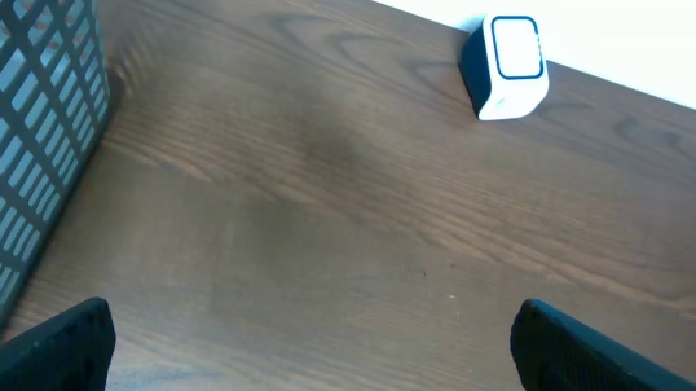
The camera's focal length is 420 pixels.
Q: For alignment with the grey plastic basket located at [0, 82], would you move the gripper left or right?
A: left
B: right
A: A
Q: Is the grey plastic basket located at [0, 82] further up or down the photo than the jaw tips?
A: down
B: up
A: B
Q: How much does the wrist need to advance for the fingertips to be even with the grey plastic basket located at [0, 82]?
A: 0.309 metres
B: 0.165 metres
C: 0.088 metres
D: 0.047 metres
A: B
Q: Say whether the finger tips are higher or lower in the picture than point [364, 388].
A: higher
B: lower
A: A
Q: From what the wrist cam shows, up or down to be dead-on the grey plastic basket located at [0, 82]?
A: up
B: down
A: A
